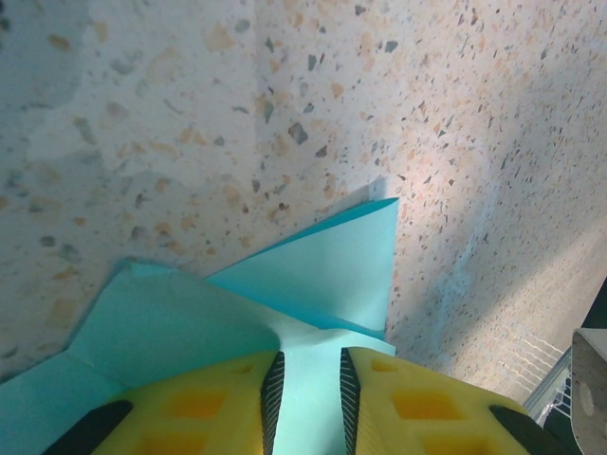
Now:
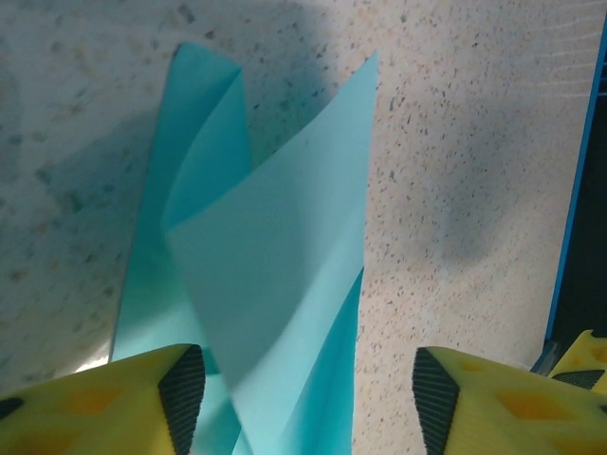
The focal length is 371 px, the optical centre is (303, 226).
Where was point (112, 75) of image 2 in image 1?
[202, 240]
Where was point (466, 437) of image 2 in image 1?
on the gripper
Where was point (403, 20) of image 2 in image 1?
[543, 56]
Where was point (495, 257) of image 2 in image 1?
[559, 277]
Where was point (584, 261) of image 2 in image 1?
out of view
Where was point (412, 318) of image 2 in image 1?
[469, 360]
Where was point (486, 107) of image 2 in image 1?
[598, 129]
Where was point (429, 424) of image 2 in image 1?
on the gripper
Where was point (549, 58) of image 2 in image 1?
out of view
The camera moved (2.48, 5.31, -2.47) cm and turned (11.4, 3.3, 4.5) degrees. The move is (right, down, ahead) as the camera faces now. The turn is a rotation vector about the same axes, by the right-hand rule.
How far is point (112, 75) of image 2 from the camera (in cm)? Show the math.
Same point in image 1: (202, 240)
Lens distortion: small
Corrected for the turn = (202, 240) rotated by (-11.4, -3.3, -4.5) degrees = (180, 326)
Disparity in y = 326 − 75 = 251 px
Pixels from centre = 326 − 226 = 100 px
Depth = (focal length × move down − pixels from centre × move ahead) ÷ disparity = (371 × 5.31 − 100 × (-2.47)) ÷ 251 = (1970.01 − (-247)) ÷ 251 = 2217.01 ÷ 251 = 8.8 cm
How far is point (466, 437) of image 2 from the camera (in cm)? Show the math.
Same point in image 1: it moves with the camera, so can't triangulate
Depth by eye ≈ 6.4 cm
